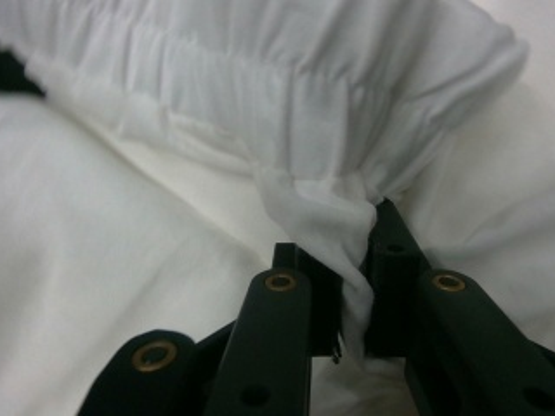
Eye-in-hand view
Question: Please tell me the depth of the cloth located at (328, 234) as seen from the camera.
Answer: 8 cm

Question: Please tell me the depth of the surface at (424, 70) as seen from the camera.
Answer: 10 cm

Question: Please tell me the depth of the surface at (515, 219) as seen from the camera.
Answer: 10 cm

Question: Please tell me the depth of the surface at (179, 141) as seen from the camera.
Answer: 14 cm

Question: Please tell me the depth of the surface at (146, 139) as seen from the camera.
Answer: 15 cm

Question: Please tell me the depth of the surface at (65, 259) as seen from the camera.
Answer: 13 cm

